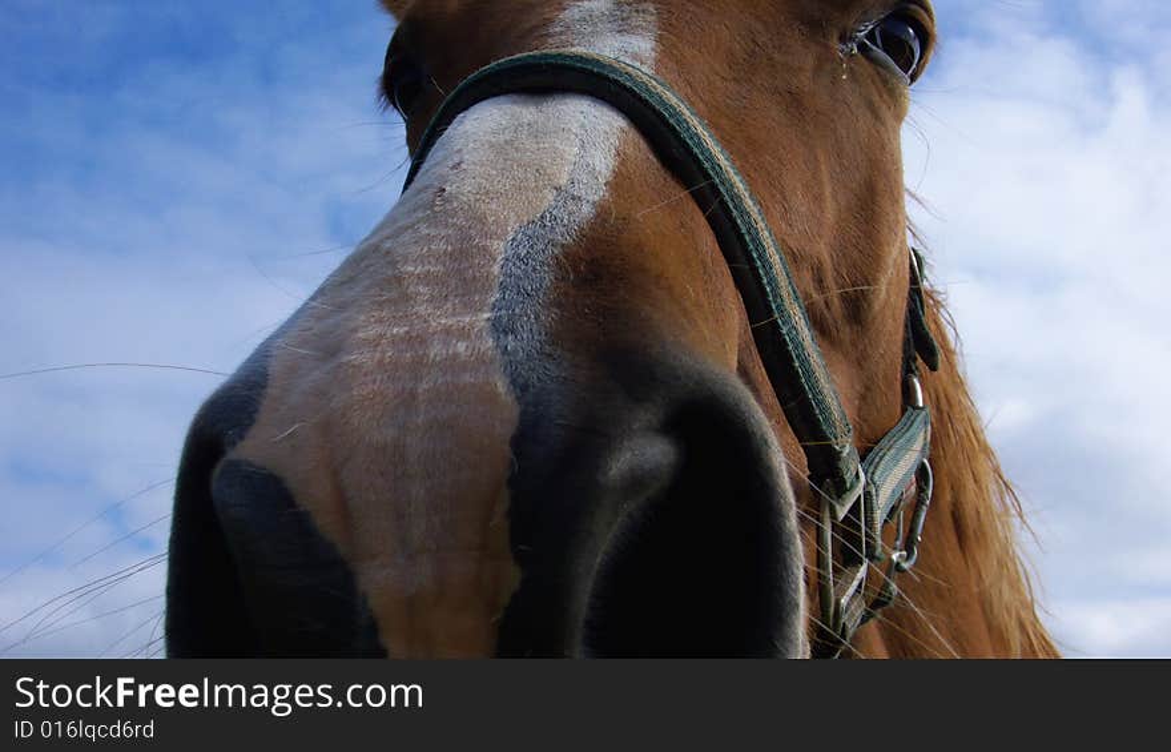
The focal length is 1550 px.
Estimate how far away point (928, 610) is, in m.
0.675
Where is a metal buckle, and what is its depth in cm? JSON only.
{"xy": [917, 521], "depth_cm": 64.3}
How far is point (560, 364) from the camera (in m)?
0.415
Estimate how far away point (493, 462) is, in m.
0.403
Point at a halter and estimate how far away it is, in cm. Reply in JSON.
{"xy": [776, 337], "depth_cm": 50.2}
